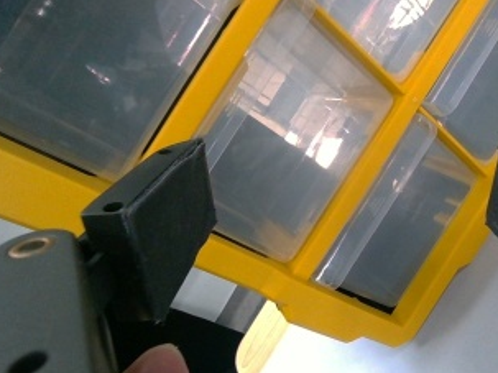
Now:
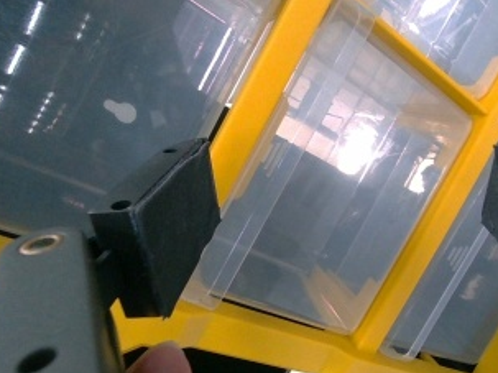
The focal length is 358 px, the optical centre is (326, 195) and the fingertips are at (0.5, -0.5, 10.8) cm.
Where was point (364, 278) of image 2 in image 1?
[297, 221]
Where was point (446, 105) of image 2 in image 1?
[375, 87]
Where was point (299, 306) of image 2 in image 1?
[247, 234]
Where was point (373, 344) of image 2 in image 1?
[305, 272]
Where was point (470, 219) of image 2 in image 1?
[388, 176]
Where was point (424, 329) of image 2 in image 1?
[347, 265]
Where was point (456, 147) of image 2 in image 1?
[379, 118]
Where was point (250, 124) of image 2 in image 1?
[213, 83]
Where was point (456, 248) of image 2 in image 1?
[375, 200]
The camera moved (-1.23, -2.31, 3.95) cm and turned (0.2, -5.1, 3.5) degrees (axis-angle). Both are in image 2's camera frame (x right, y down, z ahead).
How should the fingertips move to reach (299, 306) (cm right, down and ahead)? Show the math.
In image 1: (247, 234)
Lens distortion: small
Corrected for the turn = (247, 234) rotated by (-0.2, 5.1, -3.5) degrees = (282, 238)
Parallax in y = 238 − 306 = -68 px
Pixels from centre = 238 − 195 = 43 px
Depth = (focal length × move down − pixels from centre × move ahead) ÷ parallax = (358 × (-2.31) − 43 × 3.95) ÷ (-68) = (-826.98 − 169.85) ÷ (-68) = -996.83 ÷ (-68) = 14.7 cm
Right of the camera = (x − centre x) × depth ÷ focal length = (299 − 326) × 14.7 ÷ 358 = -1.1 cm
Down from the camera = (y − centre y) × depth ÷ focal length = (306 − 195) × 14.7 ÷ 358 = 4.6 cm
Offset = (right, down, depth) − fingertips = (-1.1, 4.6, 14.7) − (0.5, -0.5, 10.8) = (-1.6, 5.1, 3.9) cm
Between the fingers? no
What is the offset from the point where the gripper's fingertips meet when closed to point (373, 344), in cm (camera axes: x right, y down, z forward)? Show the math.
In image 1: (305, 272)
Lens distortion: small
Corrected for the turn = (305, 272) rotated by (-0.2, 5.1, -3.5) degrees = (342, 273)
Parallax in y = 273 − 344 = -71 px
Pixels from centre = 273 − 195 = 78 px
Depth = (focal length × move down − pixels from centre × move ahead) ÷ parallax = (358 × (-2.31) − 78 × 3.95) ÷ (-71) = (-826.98 − 308.1) ÷ (-71) = -1135.08 ÷ (-71) = 16.0 cm
Right of the camera = (x − centre x) × depth ÷ focal length = (373 − 326) × 16.0 ÷ 358 = 2.1 cm
Down from the camera = (y − centre y) × depth ÷ focal length = (344 − 195) × 16.0 ÷ 358 = 6.7 cm
Offset = (right, down, depth) − fingertips = (2.1, 6.7, 16.0) − (0.5, -0.5, 10.8) = (1.6, 7.2, 5.2) cm
Between the fingers? no
